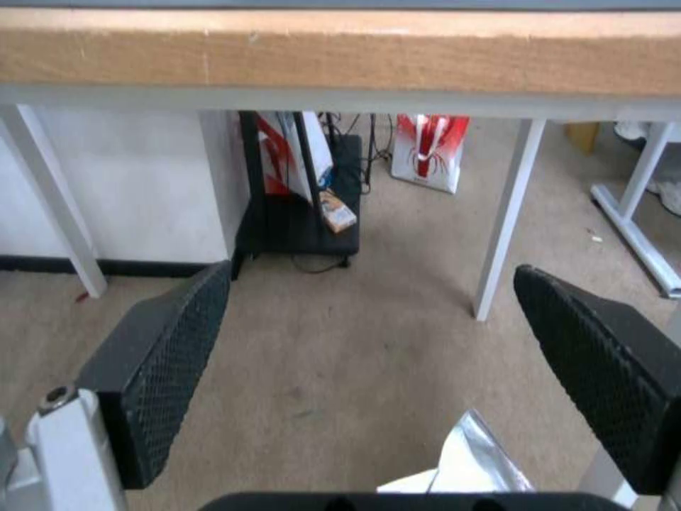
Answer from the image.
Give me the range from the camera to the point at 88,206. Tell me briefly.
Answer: Approximately 1.030 m.
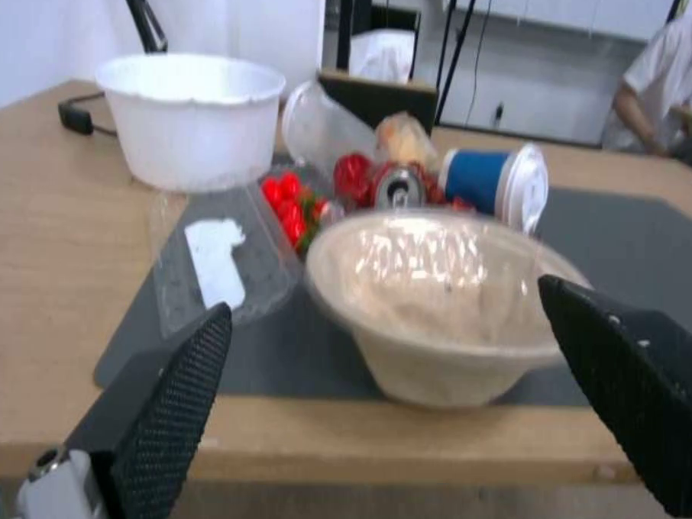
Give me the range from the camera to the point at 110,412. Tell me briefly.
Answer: Approximately 0.076 m.
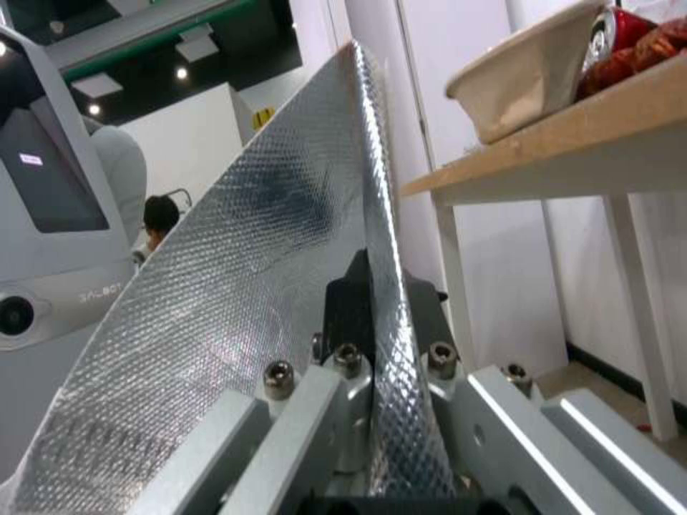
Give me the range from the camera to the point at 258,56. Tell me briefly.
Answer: Approximately 5.107 m.
